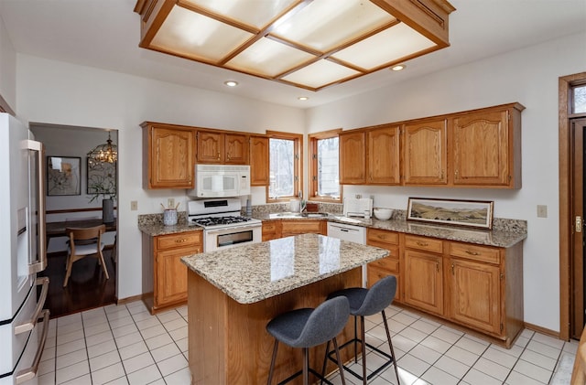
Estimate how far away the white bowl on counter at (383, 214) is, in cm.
388.3
